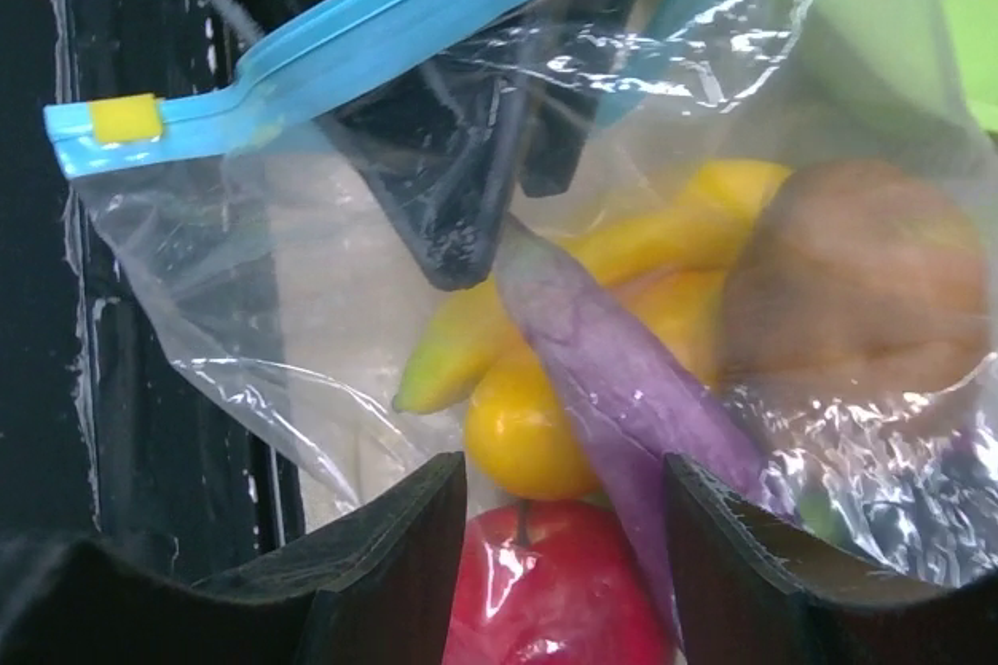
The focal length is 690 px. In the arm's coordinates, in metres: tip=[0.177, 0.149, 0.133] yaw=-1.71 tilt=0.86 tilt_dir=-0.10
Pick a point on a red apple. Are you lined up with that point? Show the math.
Red apple: pixel (558, 602)
Spot straight below the gripper: (564, 446)
Error right in the image: about -0.002 m
Error up in the image: about -0.038 m
Image right, in the arm's axes = (cos(yaw), sin(yaw)) = (cos(-1.71), sin(-1.71)) = (-0.139, -0.990)
Image up, in the arm's axes = (-sin(yaw), cos(yaw)) = (0.990, -0.139)
Move = error right * image right + error up * image up = -0.002 * (-0.139, -0.990) + (-0.038) * (0.990, -0.139) = (-0.037, 0.007) m
New position = tip + move = (0.177, 0.149) + (-0.037, 0.007) = (0.140, 0.156) m
Length of the move = sqrt((-0.037)^2 + 0.007^2) = 0.038 m
Lined up (within 0.02 m)? 0.038 >= 0.02, so no
